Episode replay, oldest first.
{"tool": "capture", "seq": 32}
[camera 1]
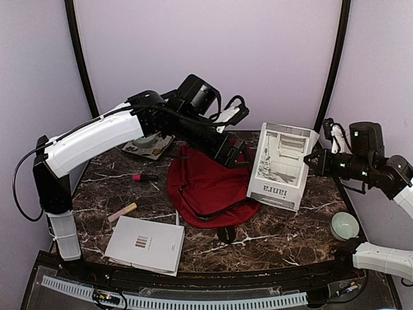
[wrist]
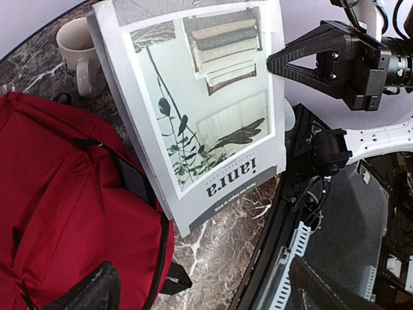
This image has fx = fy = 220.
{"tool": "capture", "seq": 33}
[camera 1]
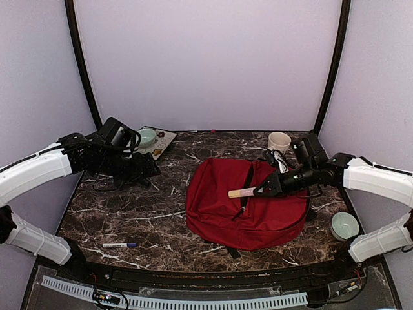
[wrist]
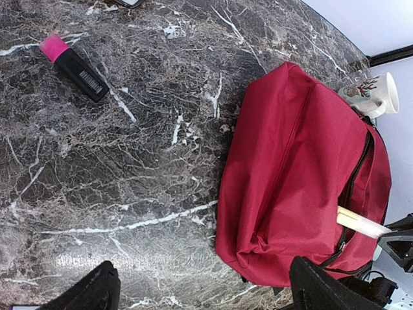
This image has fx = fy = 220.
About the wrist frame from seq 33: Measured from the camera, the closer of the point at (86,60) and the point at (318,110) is the point at (86,60).
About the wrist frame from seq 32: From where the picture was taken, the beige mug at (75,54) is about 26.9 centimeters away.
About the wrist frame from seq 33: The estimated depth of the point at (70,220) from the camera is 21.2 centimeters.
